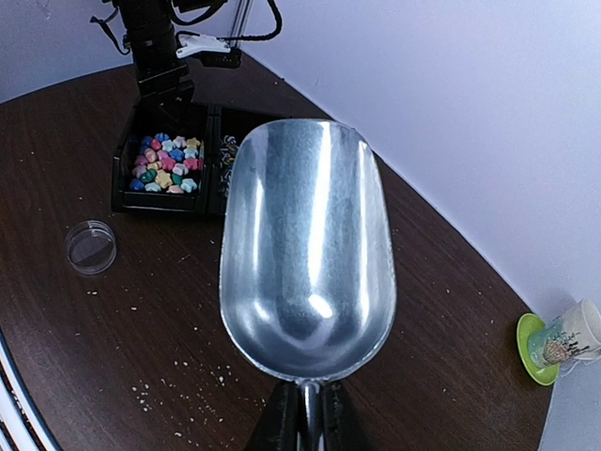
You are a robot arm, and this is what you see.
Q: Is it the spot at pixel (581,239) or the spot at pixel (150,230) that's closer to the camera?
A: spot at pixel (150,230)
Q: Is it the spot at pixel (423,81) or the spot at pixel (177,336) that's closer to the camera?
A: spot at pixel (177,336)
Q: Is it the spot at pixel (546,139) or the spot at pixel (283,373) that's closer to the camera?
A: spot at pixel (283,373)
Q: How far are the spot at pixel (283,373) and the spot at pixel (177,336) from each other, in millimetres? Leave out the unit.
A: 271
